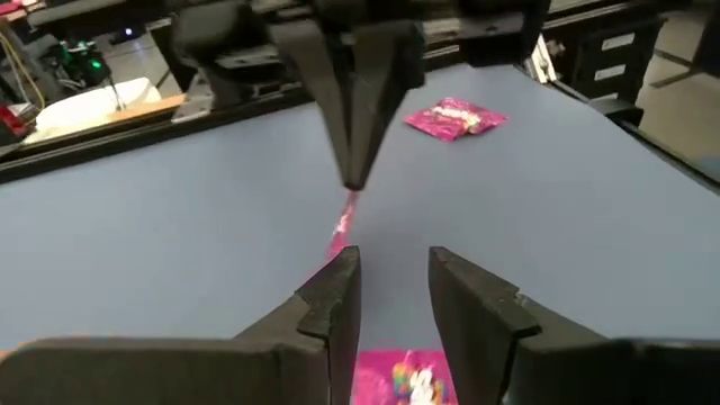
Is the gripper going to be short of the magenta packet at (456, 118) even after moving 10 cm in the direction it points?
yes

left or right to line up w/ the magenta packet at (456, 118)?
right

